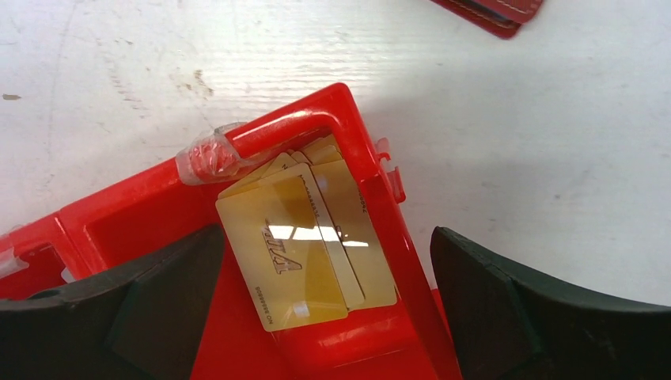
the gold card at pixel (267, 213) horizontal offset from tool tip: left 2.5 centimeters
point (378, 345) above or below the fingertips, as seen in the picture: below
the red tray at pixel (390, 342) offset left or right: right 3.6 centimeters
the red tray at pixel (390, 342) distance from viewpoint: 19.7 centimeters
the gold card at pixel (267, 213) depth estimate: 14.7 centimeters
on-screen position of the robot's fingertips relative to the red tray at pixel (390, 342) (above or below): above
